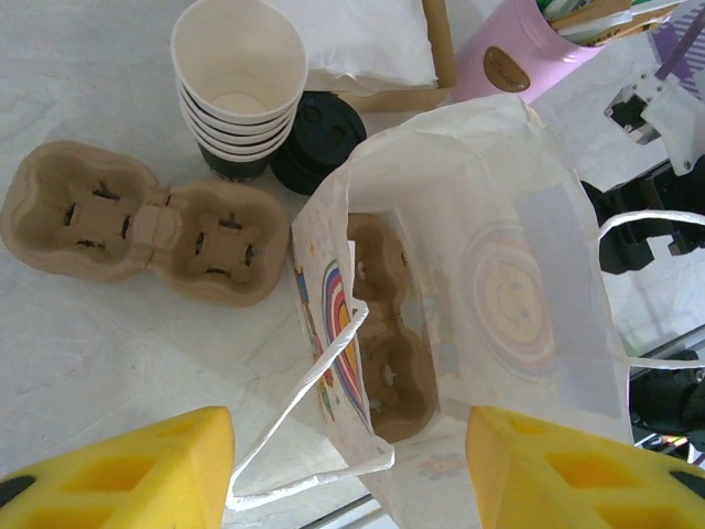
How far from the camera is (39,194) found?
338 millimetres

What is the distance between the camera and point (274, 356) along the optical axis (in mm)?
434

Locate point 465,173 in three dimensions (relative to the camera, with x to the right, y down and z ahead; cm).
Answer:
(8.4, -6.5, 30.3)

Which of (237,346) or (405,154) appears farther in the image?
(237,346)

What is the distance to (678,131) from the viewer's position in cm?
29.6

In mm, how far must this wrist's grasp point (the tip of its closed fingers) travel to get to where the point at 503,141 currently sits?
218

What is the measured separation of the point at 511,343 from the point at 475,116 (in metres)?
0.163

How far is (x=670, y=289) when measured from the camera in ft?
1.910

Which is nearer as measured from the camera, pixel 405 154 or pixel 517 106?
pixel 517 106

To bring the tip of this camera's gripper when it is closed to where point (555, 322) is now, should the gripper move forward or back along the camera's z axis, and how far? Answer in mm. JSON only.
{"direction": "forward", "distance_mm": 171}

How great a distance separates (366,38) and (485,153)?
250mm

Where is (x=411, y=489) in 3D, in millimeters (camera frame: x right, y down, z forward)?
(43, 149, 287)

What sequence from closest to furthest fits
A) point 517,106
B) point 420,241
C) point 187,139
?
1. point 517,106
2. point 420,241
3. point 187,139

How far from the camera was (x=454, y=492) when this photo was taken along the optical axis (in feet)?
0.905

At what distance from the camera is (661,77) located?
1.012 feet

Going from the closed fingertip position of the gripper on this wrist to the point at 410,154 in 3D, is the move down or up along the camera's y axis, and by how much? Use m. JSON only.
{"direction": "up", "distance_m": 0.107}

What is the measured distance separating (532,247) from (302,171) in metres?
0.225

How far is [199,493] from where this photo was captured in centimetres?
7.4

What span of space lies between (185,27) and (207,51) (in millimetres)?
35

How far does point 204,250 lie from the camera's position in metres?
0.402

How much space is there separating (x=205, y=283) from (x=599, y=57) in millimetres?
616

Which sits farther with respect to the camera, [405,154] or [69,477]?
[405,154]

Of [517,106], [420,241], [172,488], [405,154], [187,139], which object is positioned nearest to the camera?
[172,488]

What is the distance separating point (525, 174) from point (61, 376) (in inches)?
16.24

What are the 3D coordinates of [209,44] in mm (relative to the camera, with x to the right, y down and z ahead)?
(-97, -158, 307)

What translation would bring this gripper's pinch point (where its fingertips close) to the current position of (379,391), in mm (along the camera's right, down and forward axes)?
(33, 93, 349)

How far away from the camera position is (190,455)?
0.070 meters
